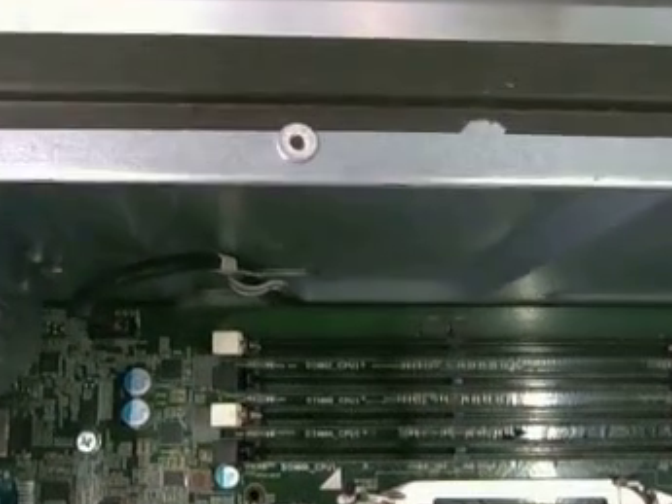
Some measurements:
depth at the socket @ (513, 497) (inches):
9.4
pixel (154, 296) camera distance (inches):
9.0
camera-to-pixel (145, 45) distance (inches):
3.7
